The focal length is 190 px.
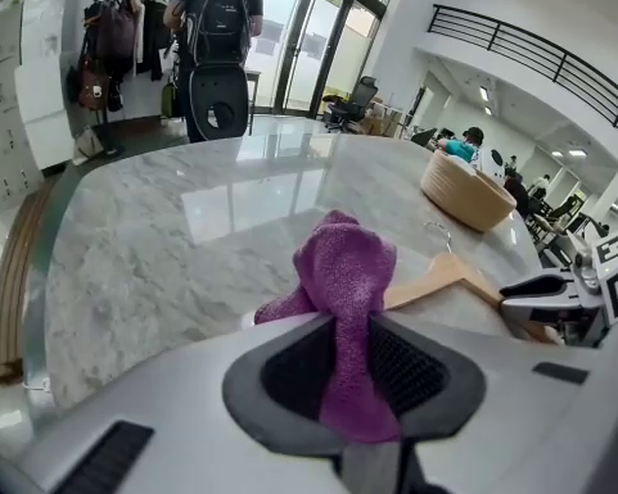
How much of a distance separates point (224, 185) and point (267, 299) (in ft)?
0.568

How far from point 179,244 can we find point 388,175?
0.401m

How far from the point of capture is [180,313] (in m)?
0.137

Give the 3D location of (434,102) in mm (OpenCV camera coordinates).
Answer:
(3903, -4630, 4304)

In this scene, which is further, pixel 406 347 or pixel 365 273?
pixel 365 273

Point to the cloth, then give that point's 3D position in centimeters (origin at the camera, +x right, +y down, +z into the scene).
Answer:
(350, 286), at (2.1, 2.1, 10.1)

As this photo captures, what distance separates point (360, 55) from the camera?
8.935 ft

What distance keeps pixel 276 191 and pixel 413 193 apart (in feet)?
0.916

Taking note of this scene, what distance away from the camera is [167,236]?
0.177 meters

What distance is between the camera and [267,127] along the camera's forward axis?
2579mm

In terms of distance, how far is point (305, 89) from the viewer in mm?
2875

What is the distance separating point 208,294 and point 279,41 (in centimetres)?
361.6

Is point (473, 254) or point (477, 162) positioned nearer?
point (473, 254)

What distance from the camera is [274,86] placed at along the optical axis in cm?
259.4

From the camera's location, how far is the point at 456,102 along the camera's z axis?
390.4 cm

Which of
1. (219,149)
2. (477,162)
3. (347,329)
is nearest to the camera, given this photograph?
(347,329)

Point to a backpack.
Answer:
(220, 28)

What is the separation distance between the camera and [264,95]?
2.645 metres

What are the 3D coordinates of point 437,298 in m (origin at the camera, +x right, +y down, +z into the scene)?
(0.141, 0.063, 0.189)

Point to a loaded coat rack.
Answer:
(116, 18)
